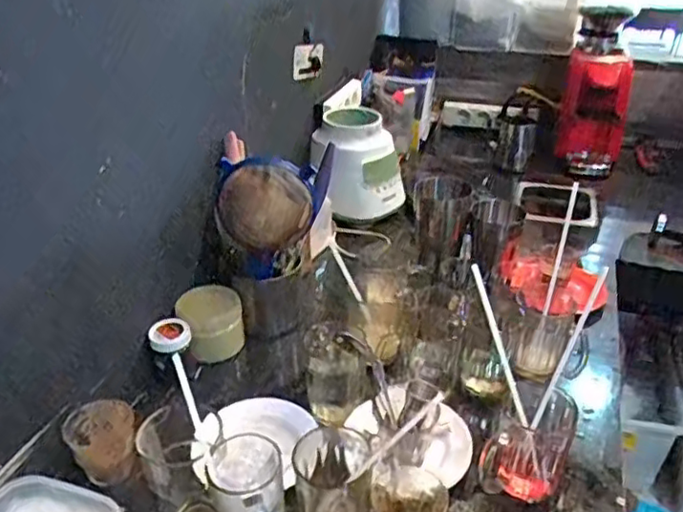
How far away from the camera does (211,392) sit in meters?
0.874

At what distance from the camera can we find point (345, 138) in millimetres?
1159

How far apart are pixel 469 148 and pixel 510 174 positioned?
0.146 m

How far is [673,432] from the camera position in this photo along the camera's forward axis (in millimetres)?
1401

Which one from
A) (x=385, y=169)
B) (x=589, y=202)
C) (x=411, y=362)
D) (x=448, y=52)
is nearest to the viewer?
(x=411, y=362)

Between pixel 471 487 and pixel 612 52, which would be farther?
pixel 612 52

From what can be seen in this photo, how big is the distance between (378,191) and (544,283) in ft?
1.223

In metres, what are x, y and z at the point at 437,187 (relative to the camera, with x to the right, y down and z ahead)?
(0.147, -0.104, 0.970)

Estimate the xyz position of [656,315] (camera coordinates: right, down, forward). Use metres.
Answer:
(0.755, 0.143, 1.523)

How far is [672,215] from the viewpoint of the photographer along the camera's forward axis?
5.208 ft

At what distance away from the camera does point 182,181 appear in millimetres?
873

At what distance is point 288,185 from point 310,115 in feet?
1.487

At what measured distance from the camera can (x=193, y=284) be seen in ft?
2.986

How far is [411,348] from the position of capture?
0.812 metres

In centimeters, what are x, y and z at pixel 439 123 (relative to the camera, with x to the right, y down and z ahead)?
(25.3, -34.0, 163.4)

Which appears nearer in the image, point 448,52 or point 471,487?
point 471,487

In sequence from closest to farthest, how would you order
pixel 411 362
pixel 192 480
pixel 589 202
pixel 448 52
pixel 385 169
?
pixel 192 480 → pixel 411 362 → pixel 385 169 → pixel 589 202 → pixel 448 52

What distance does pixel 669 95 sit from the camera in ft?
5.281

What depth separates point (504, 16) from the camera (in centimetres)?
143.5

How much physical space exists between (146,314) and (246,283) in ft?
0.484

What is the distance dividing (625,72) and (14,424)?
1.379 meters

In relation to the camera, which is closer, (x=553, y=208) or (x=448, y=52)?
(x=553, y=208)

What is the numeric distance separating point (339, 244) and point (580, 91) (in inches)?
30.79
